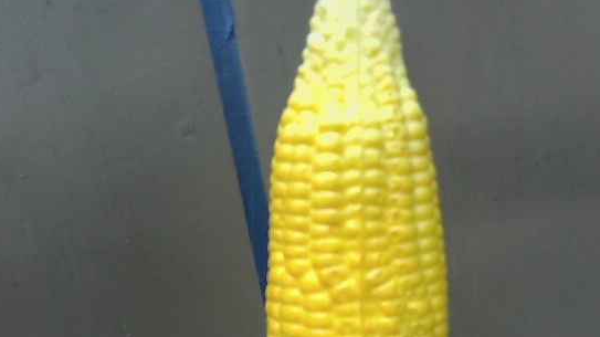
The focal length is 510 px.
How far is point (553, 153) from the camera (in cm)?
20.8
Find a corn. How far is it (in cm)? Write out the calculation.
Pixel: (357, 303)
Opposite edges: (270, 245), (442, 245)
Apparent size = 442 - 270 = 172 px
True size ≈ 4.2 cm
Depth = focal length * true size / apparent size = 510 * 4.2 / 172 = 12.5 cm
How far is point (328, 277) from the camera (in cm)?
12.0
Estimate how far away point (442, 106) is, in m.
0.200
